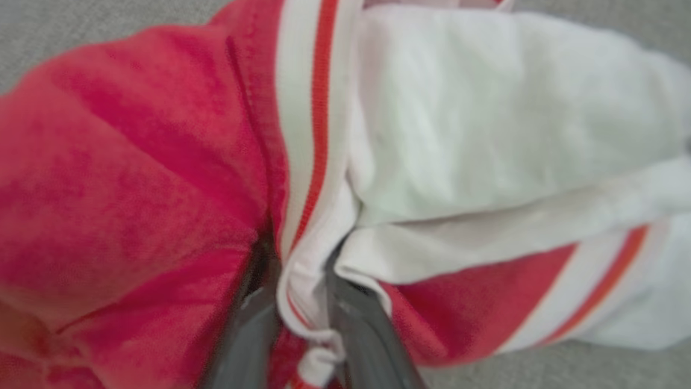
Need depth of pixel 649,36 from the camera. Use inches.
5.4
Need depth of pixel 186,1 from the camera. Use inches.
5.1
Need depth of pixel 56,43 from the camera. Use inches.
4.7
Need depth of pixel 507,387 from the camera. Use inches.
3.8
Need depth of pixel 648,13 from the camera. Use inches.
5.5
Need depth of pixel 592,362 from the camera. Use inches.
4.0
